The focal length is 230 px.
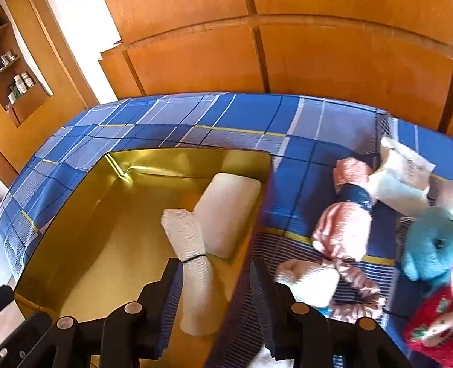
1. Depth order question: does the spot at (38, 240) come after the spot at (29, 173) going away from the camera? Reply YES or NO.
NO
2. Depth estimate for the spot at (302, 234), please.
It's roughly 0.222 metres from the lens.
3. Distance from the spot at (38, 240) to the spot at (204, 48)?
It's about 0.506 metres.
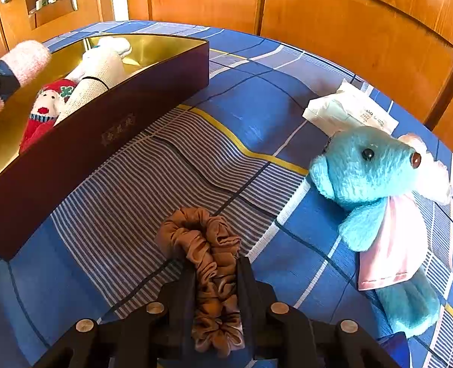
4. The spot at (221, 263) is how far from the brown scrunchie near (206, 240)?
About 0.014 metres, straight-line.
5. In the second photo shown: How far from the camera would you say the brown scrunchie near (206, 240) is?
It's 0.117 metres away.
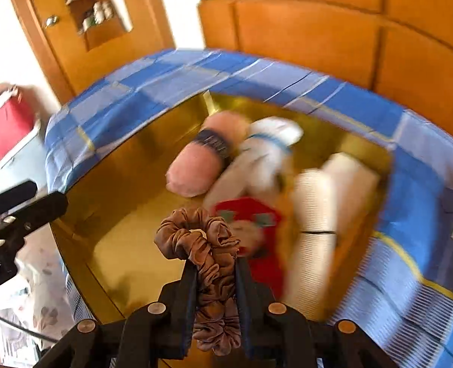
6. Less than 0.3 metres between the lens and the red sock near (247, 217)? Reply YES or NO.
YES
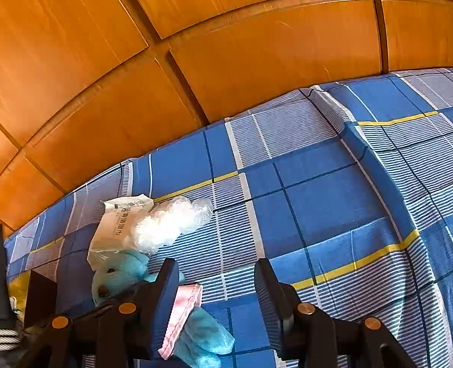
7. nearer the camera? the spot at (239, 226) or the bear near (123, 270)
The bear near (123, 270) sits closer.
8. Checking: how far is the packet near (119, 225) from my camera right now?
The depth is 0.270 metres.
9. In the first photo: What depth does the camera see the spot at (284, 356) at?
Somewhere near 0.061 metres.
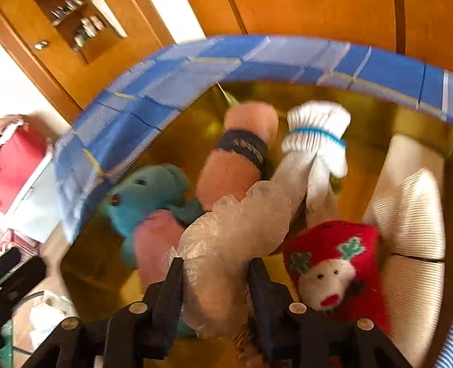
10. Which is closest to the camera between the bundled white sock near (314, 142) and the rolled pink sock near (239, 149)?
The bundled white sock is in front.
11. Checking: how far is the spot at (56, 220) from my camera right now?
Around 1.217 metres.
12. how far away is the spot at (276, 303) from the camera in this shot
The spot at (276, 303) sits about 0.077 metres away.
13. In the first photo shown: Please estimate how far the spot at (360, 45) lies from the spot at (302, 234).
My estimate is 0.331 metres.
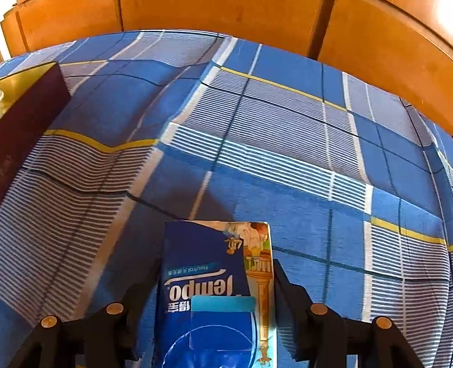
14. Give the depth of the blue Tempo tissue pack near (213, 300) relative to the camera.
Looks like 0.086 metres.
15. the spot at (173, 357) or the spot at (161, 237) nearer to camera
the spot at (173, 357)
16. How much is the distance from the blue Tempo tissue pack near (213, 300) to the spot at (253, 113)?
The distance is about 0.177 metres.
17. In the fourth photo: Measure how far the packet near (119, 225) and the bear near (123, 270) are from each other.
Estimated: 0.100 metres.
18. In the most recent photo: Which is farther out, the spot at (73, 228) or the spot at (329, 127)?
My answer is the spot at (329, 127).
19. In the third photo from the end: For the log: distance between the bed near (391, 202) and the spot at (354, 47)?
My estimate is 0.304 metres.
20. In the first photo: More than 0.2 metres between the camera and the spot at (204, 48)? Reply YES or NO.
YES
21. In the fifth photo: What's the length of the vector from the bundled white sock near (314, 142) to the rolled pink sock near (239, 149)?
The distance is about 0.061 metres.
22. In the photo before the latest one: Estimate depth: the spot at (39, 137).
Roughly 1.071 metres from the viewpoint.
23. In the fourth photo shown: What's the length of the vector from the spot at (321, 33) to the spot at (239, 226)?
approx 0.336 metres
